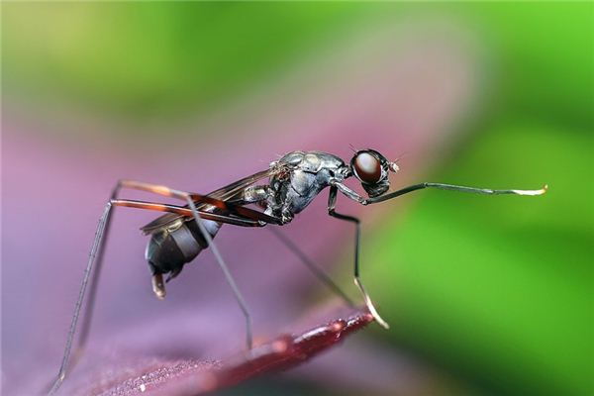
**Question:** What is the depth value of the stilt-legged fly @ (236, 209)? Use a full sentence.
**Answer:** From where the picture was taken, the stilt-legged fly @ (236, 209) is about 1.4 inches away.

